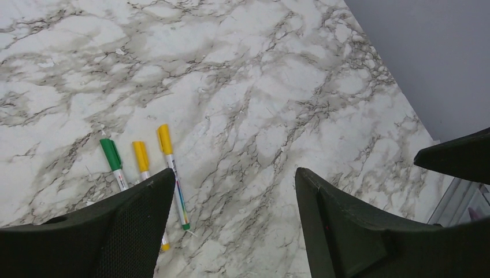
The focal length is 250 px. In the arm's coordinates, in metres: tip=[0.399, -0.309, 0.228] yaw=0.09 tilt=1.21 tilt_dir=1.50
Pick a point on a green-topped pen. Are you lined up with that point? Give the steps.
Green-topped pen: pixel (107, 144)
Spot straight below the gripper: (177, 199)
Gap right in the image ≈ -0.090 m
Gap up in the image ≈ 0.062 m
Image right, in the arm's axes = (cos(yaw), sin(yaw)) = (cos(0.09), sin(0.09)) = (0.996, 0.090)
Image up, in the arm's axes = (-sin(yaw), cos(yaw)) = (-0.090, 0.996)
Move = gap right × image right + gap up × image up = -0.090 × (0.996, 0.090) + 0.062 × (-0.090, 0.996) = (-0.095, 0.054) m
Target = tip + move = (0.399, -0.309) + (-0.095, 0.054) = (0.304, -0.255) m
Length of the move = √((-0.095)² + 0.054²) = 0.109 m
Lined up (within 0.02 m)? 0.109 ≥ 0.02, so no
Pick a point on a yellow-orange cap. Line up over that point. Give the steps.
Yellow-orange cap: pixel (138, 145)
Spot straight below the gripper: (177, 199)
Gap right in the image ≈ -0.055 m
Gap up in the image ≈ 0.065 m
Image right, in the arm's axes = (cos(yaw), sin(yaw)) = (cos(0.09), sin(0.09)) = (0.996, 0.090)
Image up, in the arm's axes = (-sin(yaw), cos(yaw)) = (-0.090, 0.996)
Move = gap right × image right + gap up × image up = -0.055 × (0.996, 0.090) + 0.065 × (-0.090, 0.996) = (-0.061, 0.060) m
Target = tip + move = (0.399, -0.309) + (-0.061, 0.060) = (0.338, -0.249) m
Length of the move = √((-0.061)² + 0.060²) = 0.086 m
Lined up before moving (within 0.02 m)? 0.086 ≥ 0.02, so no
